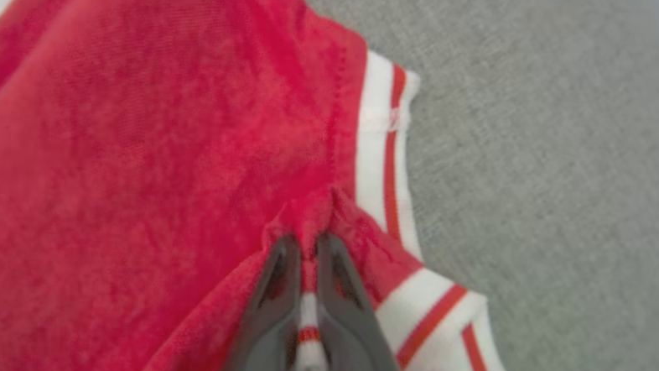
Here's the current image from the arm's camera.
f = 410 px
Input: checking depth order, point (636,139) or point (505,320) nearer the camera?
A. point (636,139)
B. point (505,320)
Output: B. point (505,320)
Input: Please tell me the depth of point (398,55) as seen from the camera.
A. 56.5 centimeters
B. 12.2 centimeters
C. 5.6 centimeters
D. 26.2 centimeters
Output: B. 12.2 centimeters
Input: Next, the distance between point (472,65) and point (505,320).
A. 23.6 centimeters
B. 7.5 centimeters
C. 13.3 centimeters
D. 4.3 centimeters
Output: B. 7.5 centimeters
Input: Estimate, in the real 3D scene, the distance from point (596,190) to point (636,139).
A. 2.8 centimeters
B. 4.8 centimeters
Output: A. 2.8 centimeters
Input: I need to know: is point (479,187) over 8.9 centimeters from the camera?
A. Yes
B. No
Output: A. Yes
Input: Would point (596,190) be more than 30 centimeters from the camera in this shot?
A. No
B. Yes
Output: A. No
